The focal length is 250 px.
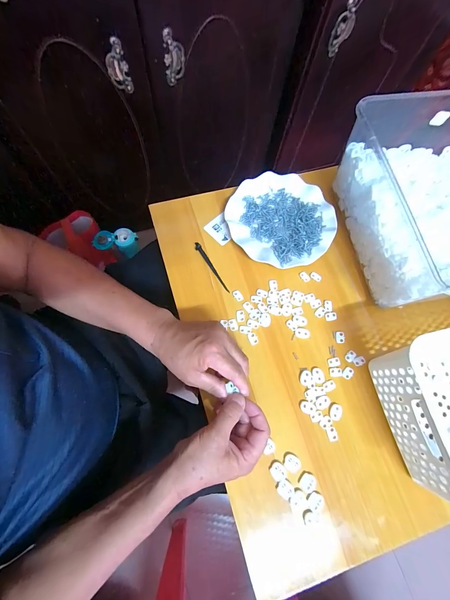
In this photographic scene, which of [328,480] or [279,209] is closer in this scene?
[328,480]

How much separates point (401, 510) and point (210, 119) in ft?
2.87

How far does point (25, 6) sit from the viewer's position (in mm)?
420

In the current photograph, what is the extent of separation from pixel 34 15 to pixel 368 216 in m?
0.61

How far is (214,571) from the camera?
0.66 meters

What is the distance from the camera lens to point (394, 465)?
0.35 meters

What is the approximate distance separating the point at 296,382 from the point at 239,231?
0.26m

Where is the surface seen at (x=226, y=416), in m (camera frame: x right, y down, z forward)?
(0.001, 0.136, 0.284)

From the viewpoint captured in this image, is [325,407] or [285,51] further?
[285,51]

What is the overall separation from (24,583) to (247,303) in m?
0.41

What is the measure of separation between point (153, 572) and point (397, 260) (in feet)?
3.21

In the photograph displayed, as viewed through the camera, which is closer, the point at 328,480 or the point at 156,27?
the point at 328,480

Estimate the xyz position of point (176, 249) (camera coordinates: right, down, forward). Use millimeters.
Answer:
(-84, -82, 439)

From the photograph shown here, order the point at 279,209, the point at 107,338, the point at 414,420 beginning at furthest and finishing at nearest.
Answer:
1. the point at 279,209
2. the point at 107,338
3. the point at 414,420

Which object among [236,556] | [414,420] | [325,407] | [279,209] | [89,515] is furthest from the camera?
[236,556]

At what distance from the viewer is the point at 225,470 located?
0.26 meters

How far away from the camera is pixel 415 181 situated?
1.503 feet

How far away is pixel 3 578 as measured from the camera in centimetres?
23.6

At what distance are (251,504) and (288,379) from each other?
0.561ft

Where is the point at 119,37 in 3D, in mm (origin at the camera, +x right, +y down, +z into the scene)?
(-192, -469, 489)

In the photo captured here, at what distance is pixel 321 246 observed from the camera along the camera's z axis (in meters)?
0.44

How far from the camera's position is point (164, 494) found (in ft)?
0.83

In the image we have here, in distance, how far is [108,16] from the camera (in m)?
0.46
